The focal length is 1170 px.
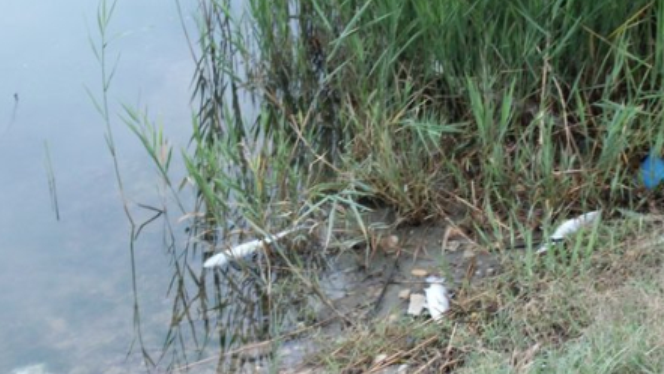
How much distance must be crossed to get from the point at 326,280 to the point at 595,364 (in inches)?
44.3

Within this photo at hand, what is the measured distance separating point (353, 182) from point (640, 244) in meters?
0.93

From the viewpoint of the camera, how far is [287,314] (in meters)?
3.50

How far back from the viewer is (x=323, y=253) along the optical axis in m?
3.69

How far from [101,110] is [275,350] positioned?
4.80 feet

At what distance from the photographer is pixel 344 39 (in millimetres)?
3958

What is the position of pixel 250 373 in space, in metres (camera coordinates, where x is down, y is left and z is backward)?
(0.53, 0.23, -3.29)

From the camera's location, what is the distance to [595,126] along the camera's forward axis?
144 inches

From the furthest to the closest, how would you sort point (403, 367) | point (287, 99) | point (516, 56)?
point (287, 99), point (516, 56), point (403, 367)

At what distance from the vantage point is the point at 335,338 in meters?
3.31

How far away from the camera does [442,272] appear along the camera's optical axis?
3.45 m

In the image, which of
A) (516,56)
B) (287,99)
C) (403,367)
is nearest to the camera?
(403,367)

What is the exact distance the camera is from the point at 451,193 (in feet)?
12.0

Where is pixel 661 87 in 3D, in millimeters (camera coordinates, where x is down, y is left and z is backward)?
(-299, -994, -3498)

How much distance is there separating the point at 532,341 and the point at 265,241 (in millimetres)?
1015

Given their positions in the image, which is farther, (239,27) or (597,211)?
(239,27)

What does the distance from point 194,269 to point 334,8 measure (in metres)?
1.00

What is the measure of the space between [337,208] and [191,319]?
1.89 feet

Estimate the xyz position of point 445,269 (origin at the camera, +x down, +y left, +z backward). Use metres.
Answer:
(0.24, -0.33, -3.42)

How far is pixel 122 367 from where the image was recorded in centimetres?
339

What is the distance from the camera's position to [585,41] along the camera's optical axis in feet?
12.0

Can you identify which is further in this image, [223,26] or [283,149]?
[223,26]

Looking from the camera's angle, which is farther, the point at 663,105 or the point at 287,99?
the point at 287,99
